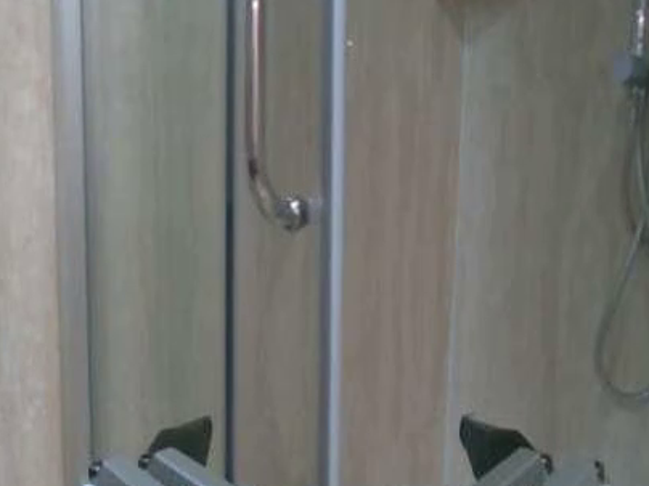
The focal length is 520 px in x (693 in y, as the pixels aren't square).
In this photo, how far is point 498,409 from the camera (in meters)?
1.144

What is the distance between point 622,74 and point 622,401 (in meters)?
0.436

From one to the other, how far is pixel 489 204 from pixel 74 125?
855 mm

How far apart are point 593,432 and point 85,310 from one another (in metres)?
0.906

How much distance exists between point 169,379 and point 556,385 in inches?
29.64

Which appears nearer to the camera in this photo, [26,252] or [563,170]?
[26,252]

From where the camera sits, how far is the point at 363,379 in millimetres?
1075

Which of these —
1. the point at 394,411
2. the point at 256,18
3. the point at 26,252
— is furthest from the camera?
the point at 394,411

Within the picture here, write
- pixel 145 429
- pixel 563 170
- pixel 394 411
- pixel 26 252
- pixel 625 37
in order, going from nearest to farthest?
1. pixel 26 252
2. pixel 145 429
3. pixel 625 37
4. pixel 563 170
5. pixel 394 411

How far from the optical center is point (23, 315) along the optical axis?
64.3 centimetres

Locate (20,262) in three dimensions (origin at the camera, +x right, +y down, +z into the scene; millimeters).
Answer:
(-380, 18, 636)

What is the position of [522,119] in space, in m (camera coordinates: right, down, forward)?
(0.414, -0.193, 1.097)

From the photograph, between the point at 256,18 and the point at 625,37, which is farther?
the point at 625,37

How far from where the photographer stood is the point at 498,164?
114.3 cm

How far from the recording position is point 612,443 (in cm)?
95.8

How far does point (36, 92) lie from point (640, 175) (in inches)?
37.63

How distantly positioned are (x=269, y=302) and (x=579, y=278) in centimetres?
59.9

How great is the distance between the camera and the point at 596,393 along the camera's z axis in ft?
3.220

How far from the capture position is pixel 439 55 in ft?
3.768

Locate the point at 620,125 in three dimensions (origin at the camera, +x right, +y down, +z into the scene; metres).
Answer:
(0.535, -0.158, 0.950)

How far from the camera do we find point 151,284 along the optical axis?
73.3 centimetres

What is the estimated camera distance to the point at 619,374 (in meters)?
0.951

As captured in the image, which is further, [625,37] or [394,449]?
[394,449]
